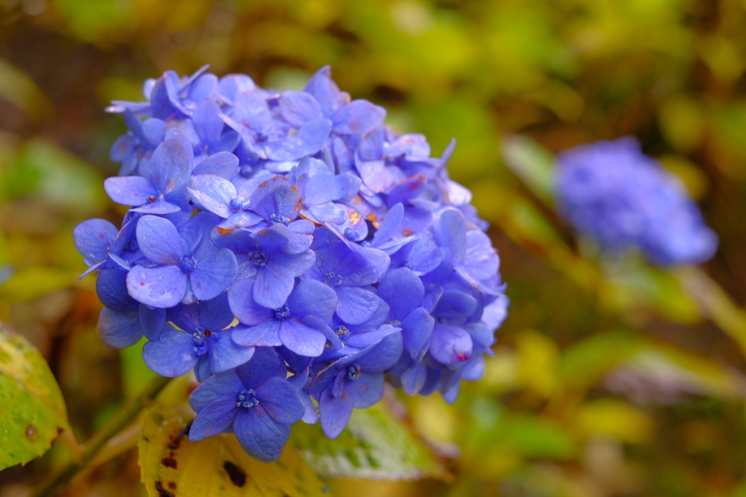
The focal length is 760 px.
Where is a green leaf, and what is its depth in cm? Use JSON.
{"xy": [366, 449], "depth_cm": 32.2}
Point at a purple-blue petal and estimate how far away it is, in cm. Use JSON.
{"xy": [156, 285], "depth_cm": 23.4}
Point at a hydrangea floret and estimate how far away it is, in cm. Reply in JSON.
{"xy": [288, 255], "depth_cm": 23.7}
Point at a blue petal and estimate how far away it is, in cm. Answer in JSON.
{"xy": [300, 142], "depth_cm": 26.8}
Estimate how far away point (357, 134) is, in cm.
28.1
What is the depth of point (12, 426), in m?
0.267
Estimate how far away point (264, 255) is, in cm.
23.9
